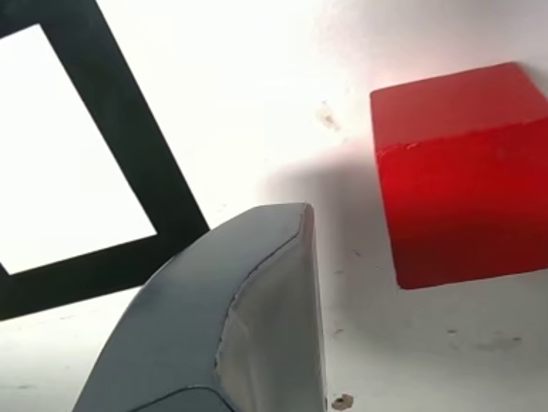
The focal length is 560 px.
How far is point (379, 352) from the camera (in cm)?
21.1
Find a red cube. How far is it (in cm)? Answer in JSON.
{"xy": [469, 174], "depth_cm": 12.3}
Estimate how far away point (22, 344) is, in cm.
22.1
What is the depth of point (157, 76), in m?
0.156
